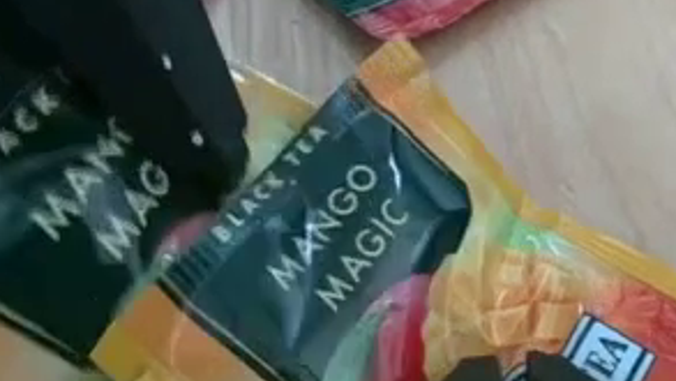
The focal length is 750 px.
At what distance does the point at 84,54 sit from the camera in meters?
0.10

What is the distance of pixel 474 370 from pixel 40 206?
0.06 meters

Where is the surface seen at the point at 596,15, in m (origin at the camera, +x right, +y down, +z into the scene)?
(0.047, -0.032, 0.133)

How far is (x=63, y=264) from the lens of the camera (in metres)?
0.10

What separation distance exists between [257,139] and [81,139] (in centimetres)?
2.4

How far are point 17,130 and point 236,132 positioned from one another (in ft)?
0.09

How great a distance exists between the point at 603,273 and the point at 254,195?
0.05 m

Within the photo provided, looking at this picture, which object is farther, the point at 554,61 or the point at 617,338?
the point at 554,61

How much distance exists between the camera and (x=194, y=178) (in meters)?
0.11

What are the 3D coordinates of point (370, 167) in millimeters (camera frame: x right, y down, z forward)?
(5, -3, 109)

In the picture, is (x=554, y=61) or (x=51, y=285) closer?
(x=51, y=285)

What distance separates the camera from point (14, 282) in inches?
3.84

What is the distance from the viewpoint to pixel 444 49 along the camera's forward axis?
5.15 inches

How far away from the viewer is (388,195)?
0.11m

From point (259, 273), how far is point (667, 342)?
57 millimetres

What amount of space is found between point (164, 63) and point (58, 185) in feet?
0.07

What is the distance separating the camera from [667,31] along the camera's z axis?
0.427 ft

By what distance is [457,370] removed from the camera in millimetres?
95

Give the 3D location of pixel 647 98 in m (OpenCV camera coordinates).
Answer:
(0.053, -0.016, 0.124)

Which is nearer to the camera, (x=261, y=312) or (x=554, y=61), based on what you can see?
(x=261, y=312)

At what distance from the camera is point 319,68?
13.3 cm
